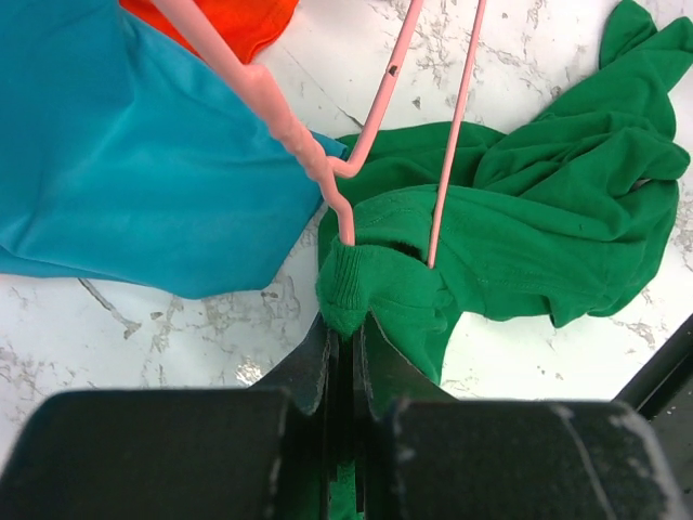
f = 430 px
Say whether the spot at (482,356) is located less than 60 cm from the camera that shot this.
yes
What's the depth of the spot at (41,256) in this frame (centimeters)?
It's about 29.3 cm away.
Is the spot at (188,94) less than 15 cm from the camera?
no
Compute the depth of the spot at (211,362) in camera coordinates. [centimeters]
Approximately 32.7 cm.
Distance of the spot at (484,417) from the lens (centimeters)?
Around 3.3 cm.
